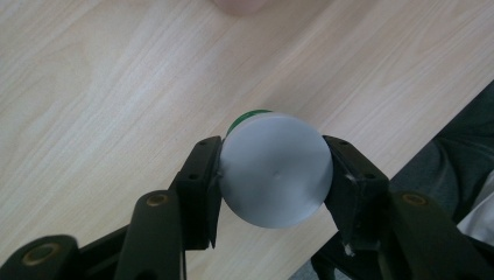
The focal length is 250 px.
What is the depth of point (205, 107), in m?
0.194
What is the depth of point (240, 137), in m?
0.088
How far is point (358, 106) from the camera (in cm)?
21.3
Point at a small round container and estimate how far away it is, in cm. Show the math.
Pixel: (274, 169)
Opposite edges: (276, 112), (276, 228)
Apparent span = 228 - 112 = 116 px
True span ~ 4.1 cm
Distance from the camera = focal length * true span / apparent span = 250 * 4.1 / 116 = 8.8 cm
